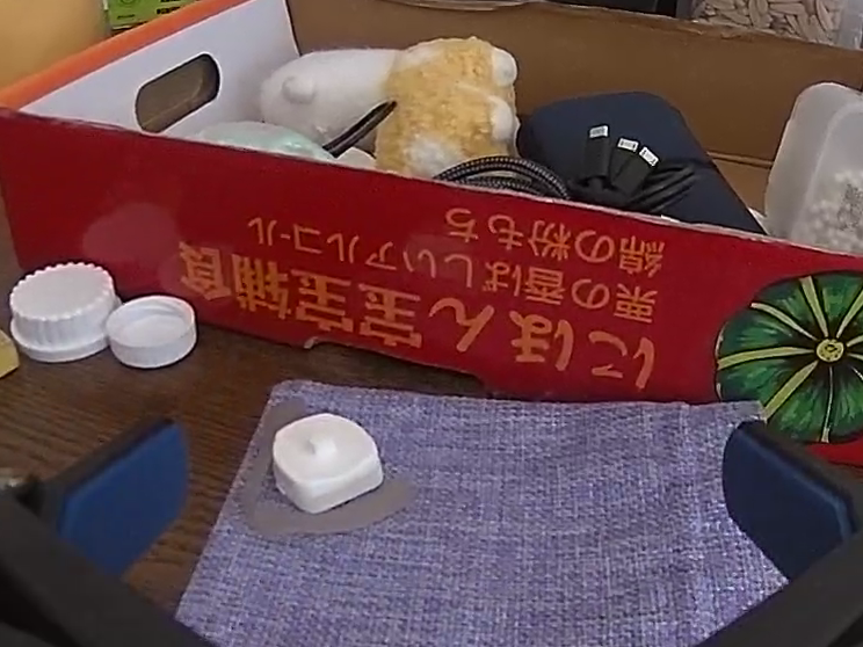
If a divider were set up midway between the white cap located at x=60, y=306 and the white lid located at x=325, y=458, which compartment would the white lid located at x=325, y=458 end up in, from the camera's view: right or left?
Answer:
right
If an object sitting exactly at the photo's centre swapped places with the white cap located at x=60, y=306, which way would that object move, right or left?
Answer:
left
If this image were a map with north pointing down, which of the white lid located at x=325, y=458 or the white cap located at x=60, y=306 would lie further north?
Answer:
the white lid
